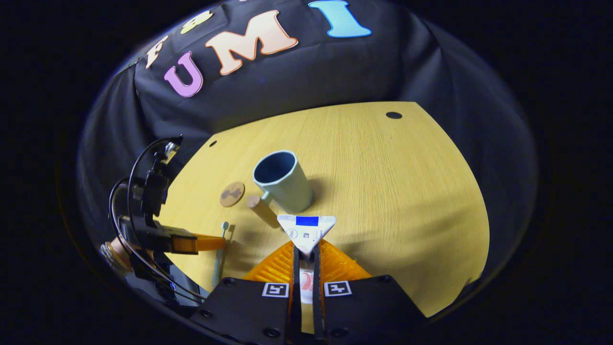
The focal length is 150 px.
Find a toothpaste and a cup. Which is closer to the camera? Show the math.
Toothpaste: at (305, 229), depth ~ 12.9 cm
Cup: at (279, 190), depth ~ 22.9 cm
Compare the depths: 12.9 < 22.9
Closer: toothpaste
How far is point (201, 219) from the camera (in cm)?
35.0
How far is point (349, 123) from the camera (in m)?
0.44
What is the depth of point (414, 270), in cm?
14.6
